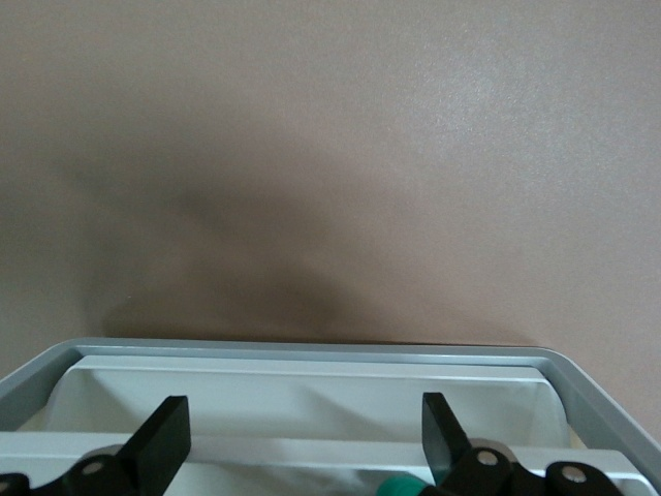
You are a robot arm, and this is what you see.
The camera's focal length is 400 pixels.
estimated depth of the spot at (501,314) - 22 cm
estimated depth of the spot at (341,421) - 20 cm
estimated depth of the spot at (280,23) - 18 cm
estimated depth of the spot at (282,188) - 21 cm
estimated depth of the spot at (432,324) - 22 cm
estimated depth of the spot at (498,313) - 22 cm
